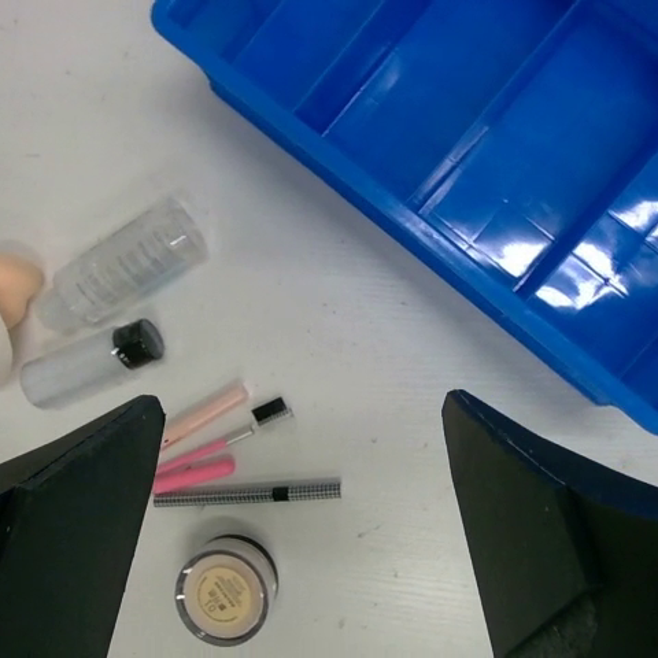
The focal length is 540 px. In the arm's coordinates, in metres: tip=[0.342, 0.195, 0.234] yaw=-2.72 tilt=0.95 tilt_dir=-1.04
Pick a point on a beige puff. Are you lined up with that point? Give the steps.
Beige puff: at (11, 280)
Where the gripper would land if lowered straight down: (363, 383)
Error right in the picture ≈ -0.231 m
Error up in the picture ≈ 0.071 m
Picture right, in the arm's axes = (cos(yaw), sin(yaw)) = (cos(-2.72), sin(-2.72)) = (-0.912, -0.409)
Picture up, in the arm's axes = (-sin(yaw), cos(yaw)) = (0.409, -0.912)
Move = error right · picture right + error up · picture up = -0.231 · (-0.912, -0.409) + 0.071 · (0.409, -0.912) = (0.240, 0.030) m
Goal = tip + move = (0.342, 0.195) + (0.240, 0.030) = (0.582, 0.225) m
Distance to move = √(0.240² + 0.030²) = 0.242 m
Lined up (within 0.02 m)? 0.242 ≥ 0.02, so no
